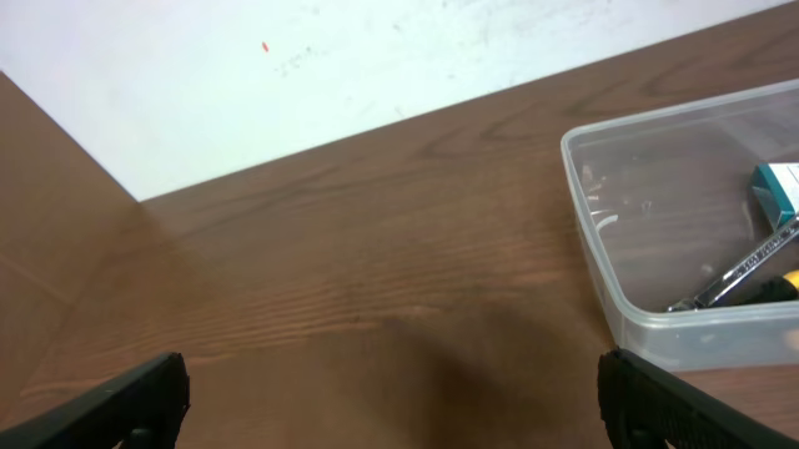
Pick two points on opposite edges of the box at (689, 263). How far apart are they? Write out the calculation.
Actual span ~ 20.3 cm
Endpoints: (679, 106), (696, 369)
Span in pixels = sqrt((696 - 679)**2 + (369 - 106)**2) = 264 px
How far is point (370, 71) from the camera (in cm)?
57.7
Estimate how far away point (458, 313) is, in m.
0.37
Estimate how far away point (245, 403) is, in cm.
37.7
